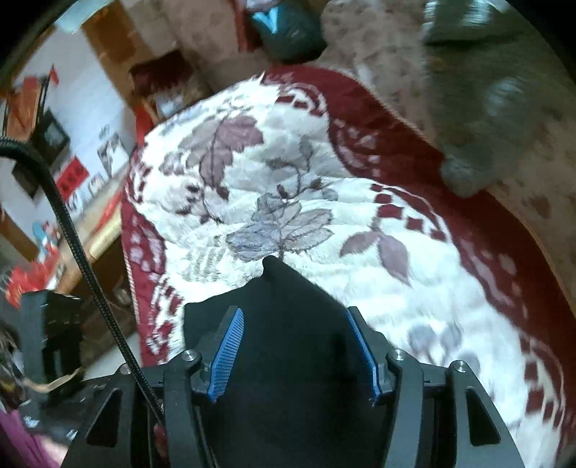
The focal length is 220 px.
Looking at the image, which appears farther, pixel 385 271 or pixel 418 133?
pixel 418 133

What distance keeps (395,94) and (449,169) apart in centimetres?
18.0

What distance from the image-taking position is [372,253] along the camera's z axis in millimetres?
199

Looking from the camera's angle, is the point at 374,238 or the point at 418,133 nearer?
the point at 374,238

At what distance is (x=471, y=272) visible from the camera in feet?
0.503

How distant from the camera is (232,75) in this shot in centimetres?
89.5

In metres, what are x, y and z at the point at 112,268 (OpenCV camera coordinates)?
(-0.525, 0.041, 0.497)

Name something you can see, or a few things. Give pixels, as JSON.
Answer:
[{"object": "black pants", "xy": [288, 323]}, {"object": "black cable", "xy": [72, 233]}, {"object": "grey towel-like cloth", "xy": [486, 119]}]

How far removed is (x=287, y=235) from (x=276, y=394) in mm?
169

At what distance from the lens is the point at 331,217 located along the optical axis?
248 mm

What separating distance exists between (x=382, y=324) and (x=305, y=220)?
15.0cm

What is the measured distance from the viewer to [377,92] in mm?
293

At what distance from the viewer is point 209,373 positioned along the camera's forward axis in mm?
67

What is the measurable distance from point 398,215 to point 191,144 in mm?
318

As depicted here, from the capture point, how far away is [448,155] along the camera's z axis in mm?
210

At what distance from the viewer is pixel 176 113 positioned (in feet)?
3.046

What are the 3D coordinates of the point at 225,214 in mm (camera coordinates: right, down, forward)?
(-91, -57, 298)
